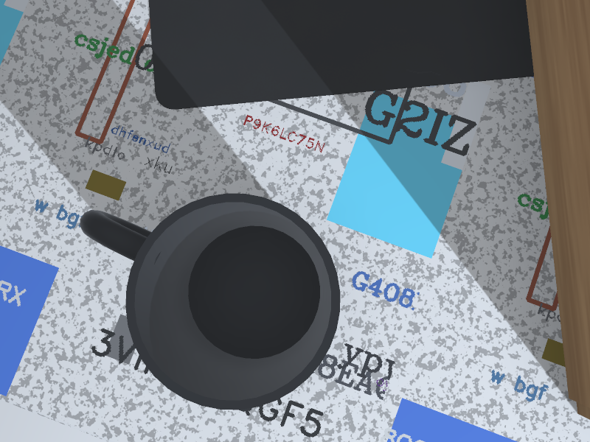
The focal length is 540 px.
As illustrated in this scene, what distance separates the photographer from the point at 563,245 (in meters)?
0.26

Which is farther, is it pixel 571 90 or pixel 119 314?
pixel 119 314

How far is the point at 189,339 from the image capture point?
23.5 centimetres

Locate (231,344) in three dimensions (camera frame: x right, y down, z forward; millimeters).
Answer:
(-31, 60, 265)

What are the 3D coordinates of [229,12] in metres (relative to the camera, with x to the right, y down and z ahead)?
(-0.034, -0.110, 0.286)

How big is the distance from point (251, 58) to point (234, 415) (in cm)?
18.2

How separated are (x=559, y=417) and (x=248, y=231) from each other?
0.18 m

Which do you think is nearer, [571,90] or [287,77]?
[571,90]

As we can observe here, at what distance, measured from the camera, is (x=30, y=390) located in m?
0.27

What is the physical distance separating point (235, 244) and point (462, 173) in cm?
12.1

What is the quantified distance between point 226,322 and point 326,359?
5.3 centimetres

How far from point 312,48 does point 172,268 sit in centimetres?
13.8

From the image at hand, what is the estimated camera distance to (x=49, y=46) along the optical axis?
0.935ft

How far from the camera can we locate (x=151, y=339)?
18.8cm

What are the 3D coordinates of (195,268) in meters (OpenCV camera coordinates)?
(-0.049, 0.024, 0.269)

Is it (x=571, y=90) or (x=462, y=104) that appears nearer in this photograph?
(x=571, y=90)

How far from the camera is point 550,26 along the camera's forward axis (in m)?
0.26

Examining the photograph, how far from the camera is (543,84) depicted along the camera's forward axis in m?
0.27

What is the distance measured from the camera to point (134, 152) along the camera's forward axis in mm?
279

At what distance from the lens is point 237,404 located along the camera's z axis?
0.18m

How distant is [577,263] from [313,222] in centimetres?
12.5
